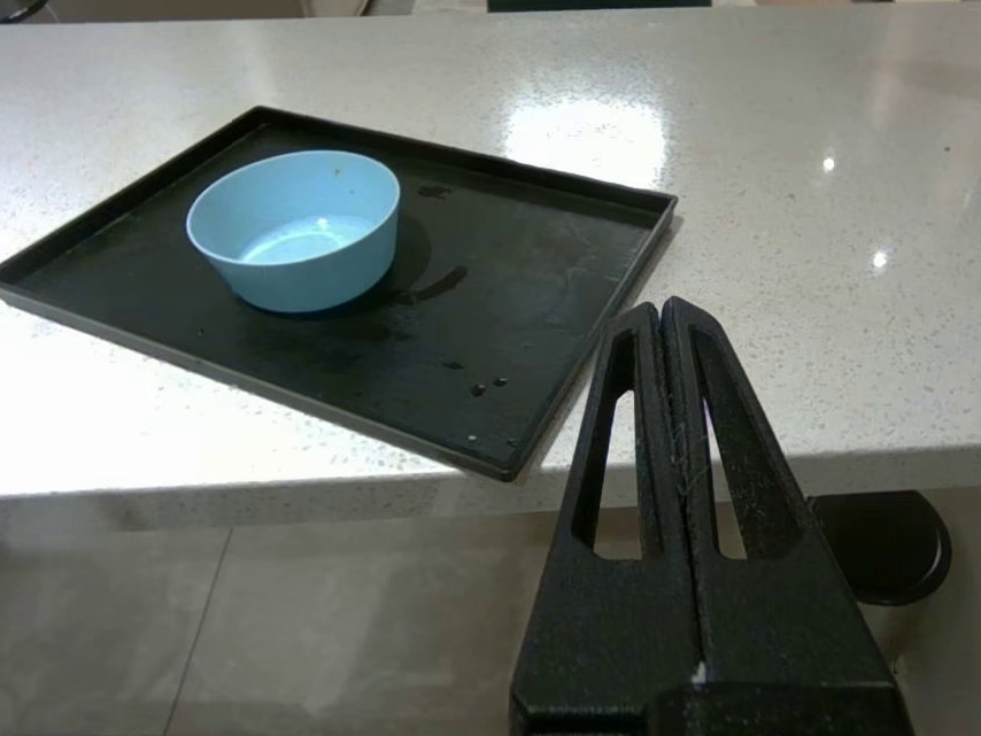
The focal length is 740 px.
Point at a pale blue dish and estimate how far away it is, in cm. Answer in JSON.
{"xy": [291, 222], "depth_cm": 48.8}
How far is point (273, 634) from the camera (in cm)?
118.1
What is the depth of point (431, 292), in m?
0.447
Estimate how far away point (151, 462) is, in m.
0.356
